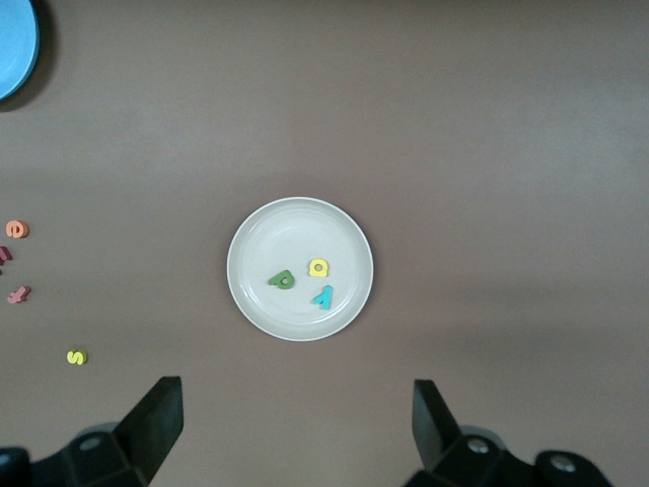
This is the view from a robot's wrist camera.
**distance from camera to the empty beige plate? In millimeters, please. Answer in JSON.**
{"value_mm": null}

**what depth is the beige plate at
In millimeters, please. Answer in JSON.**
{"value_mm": 545}

